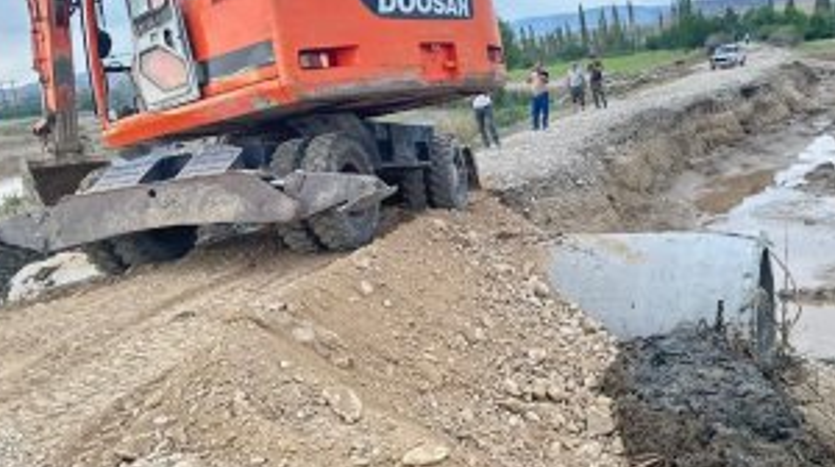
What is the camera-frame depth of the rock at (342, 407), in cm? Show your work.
Opposite edges: (326, 387), (358, 421)
Actual size across the view ≈ 20.9 cm
Size in the image = √((358 − 326)² + (421 − 387)²) = 47 px
Focal length ≈ 1170 px
Depth = focal length × actual size ÷ size in the image = 1170 × 20.9 ÷ 47 = 520.3 cm
